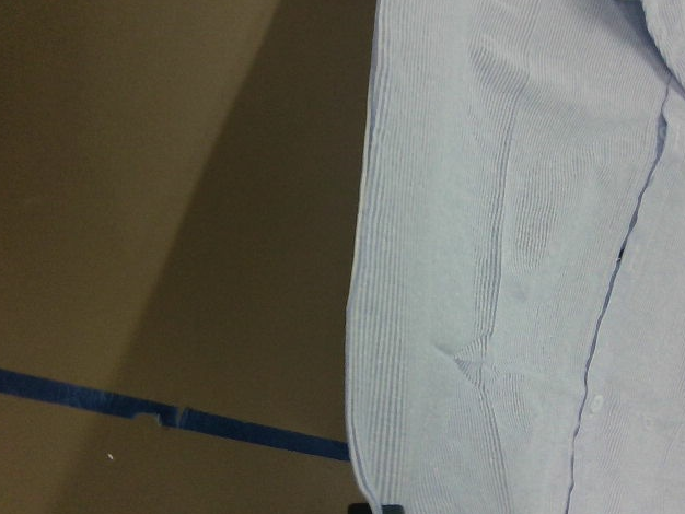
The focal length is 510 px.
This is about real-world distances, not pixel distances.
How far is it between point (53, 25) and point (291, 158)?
0.388ft

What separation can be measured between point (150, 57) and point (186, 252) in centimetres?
9.1

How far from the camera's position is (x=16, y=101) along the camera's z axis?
0.702ft

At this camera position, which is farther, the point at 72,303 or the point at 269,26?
the point at 269,26

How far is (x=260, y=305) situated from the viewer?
26.2cm

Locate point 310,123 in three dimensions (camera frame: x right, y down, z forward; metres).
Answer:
(-0.017, -0.070, 0.266)

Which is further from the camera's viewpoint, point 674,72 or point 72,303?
point 674,72

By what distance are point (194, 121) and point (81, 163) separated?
0.054 metres

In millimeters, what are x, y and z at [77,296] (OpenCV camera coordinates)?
(-119, 18, 228)

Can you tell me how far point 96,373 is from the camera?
0.232m

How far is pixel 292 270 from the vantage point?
0.879 feet

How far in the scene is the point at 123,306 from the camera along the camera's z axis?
236mm

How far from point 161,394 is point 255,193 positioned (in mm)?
108

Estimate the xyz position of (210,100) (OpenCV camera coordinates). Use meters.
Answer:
(-0.064, -0.076, 0.246)

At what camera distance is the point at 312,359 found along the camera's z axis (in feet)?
0.905

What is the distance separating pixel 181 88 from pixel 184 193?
0.161ft

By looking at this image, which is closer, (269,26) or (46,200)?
(46,200)

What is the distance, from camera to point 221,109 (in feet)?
0.815

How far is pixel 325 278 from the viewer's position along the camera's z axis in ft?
0.904

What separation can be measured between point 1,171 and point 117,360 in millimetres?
96

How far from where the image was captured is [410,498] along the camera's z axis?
7.00 inches
